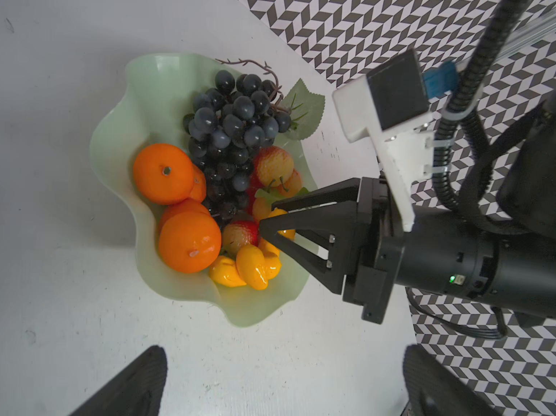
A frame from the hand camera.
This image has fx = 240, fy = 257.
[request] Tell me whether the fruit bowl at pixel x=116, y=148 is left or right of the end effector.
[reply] Left
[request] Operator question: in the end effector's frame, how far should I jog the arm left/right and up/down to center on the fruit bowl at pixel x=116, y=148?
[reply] Left by 9.9 cm, up by 5.3 cm
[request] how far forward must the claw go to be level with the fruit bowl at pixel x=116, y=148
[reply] 9.3 cm
